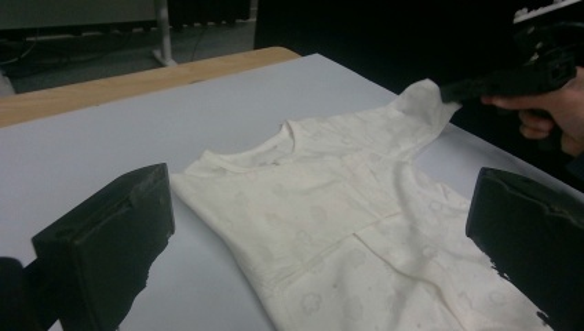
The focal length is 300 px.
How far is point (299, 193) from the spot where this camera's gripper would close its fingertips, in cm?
17.9

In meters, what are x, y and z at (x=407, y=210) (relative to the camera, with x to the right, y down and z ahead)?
(0.117, 0.045, 0.301)

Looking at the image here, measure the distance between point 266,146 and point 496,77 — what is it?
0.965ft

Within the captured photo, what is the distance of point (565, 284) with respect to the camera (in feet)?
0.19

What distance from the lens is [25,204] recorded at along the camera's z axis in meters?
0.23

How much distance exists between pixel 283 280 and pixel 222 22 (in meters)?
2.54

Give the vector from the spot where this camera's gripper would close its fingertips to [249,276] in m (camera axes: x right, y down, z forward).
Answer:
(-0.041, 0.075, 0.106)

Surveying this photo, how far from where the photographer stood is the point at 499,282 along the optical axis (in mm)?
256

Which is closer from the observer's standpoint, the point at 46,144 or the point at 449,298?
the point at 449,298

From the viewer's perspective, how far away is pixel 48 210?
0.23m

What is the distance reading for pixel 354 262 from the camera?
243mm

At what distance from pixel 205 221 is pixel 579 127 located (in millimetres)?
404

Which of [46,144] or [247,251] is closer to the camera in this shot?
[247,251]

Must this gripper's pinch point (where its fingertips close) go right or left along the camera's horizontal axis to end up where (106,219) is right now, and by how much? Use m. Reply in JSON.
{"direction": "left", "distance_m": 0.046}

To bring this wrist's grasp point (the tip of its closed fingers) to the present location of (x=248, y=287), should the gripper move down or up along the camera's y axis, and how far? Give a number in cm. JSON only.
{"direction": "down", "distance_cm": 8.1}

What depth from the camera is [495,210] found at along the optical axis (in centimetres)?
7.2

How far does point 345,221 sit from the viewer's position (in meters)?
0.27

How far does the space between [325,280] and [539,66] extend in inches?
13.15

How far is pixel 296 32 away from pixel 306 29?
0.07 m

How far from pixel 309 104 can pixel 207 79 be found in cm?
17.3

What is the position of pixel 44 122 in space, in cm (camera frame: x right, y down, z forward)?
(-25.3, -4.5, 30.4)

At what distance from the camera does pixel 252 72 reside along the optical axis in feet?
1.57

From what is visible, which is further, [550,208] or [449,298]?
[449,298]

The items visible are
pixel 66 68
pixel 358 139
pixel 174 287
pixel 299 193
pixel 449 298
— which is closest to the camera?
pixel 174 287

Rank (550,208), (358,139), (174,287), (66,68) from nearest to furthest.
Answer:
(550,208) → (174,287) → (358,139) → (66,68)

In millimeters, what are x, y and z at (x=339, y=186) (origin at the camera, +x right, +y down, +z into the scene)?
(50, 22, 307)

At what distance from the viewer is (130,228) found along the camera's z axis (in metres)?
0.06
